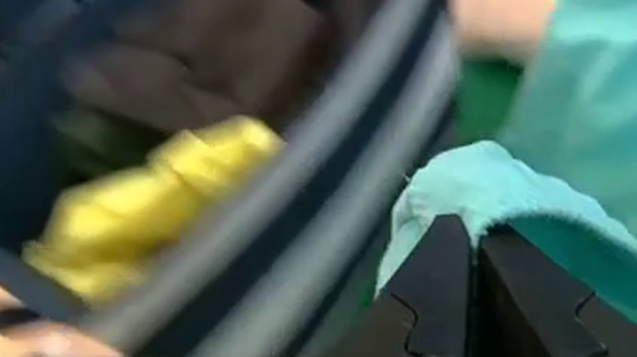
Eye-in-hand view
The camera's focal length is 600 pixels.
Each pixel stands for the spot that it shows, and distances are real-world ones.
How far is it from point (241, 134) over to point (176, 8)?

Straight line: 19.3 centimetres.

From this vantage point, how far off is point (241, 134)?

Close to 43.4 centimetres.

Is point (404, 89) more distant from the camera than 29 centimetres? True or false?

true

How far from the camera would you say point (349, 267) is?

47.2 centimetres or so.

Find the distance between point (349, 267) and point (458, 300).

I'd say 40.4 centimetres.

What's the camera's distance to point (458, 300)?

Its depth is about 7.2 centimetres.

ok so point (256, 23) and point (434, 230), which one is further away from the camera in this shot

Point (256, 23) is farther.

